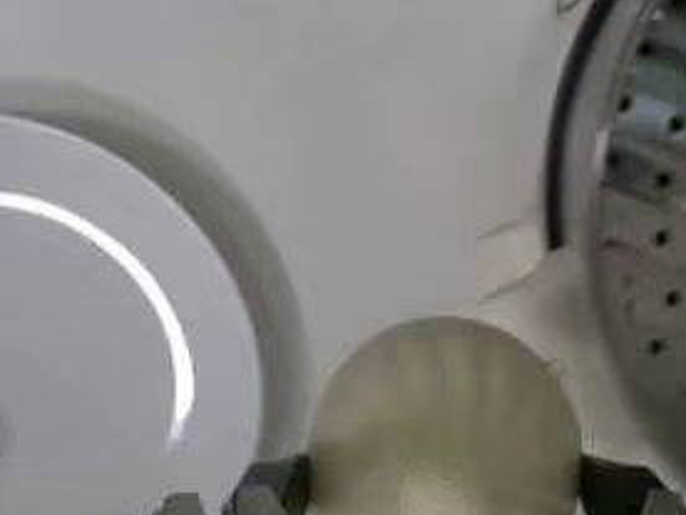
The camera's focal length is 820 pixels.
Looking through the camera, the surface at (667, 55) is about thirty-three centimetres away.
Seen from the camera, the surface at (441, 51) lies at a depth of forty-seven centimetres.
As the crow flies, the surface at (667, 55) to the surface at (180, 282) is thirty centimetres.
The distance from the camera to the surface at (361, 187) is forty-nine centimetres.
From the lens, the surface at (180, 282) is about forty-nine centimetres away.
